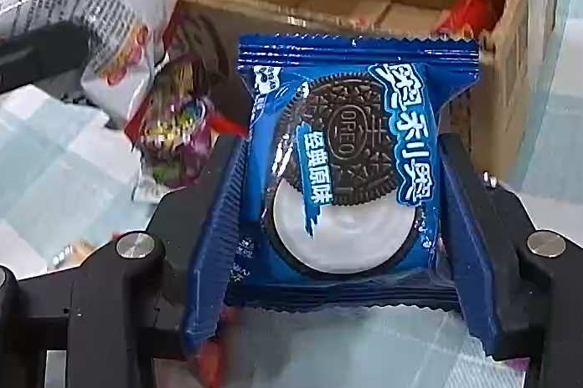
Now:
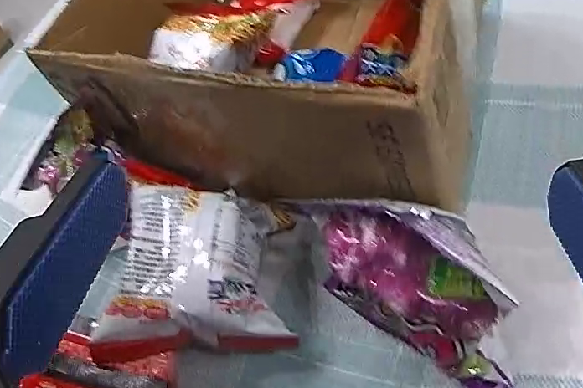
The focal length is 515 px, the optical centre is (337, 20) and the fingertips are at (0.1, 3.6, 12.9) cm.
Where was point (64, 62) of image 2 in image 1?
[202, 7]
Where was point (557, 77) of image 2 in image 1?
out of view
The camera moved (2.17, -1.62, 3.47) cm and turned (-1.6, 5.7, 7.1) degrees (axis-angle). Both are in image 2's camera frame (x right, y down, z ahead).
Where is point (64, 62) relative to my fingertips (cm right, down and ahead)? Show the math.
Match in image 1: (202, 7)
Lens distortion: too large to triangulate
Depth ~ 25.1 cm
Right of the camera ~ -14.8 cm
Down from the camera ~ 2.3 cm
Offset = (right, down, depth) - fingertips = (-14.8, 2.3, 25.1) - (0.1, 3.6, 12.9) = (-14.9, -1.3, 12.2) cm
Between the fingers? no
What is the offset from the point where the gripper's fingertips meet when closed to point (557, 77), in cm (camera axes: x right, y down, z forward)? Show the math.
Match in image 1: out of view, so can't triangulate
Depth ~ 31.2 cm
Right of the camera ~ 14.3 cm
Down from the camera ~ 3.7 cm
Offset = (right, down, depth) - fingertips = (14.3, 3.7, 31.2) - (0.1, 3.6, 12.9) = (14.2, 0.1, 18.3) cm
Between the fingers? no
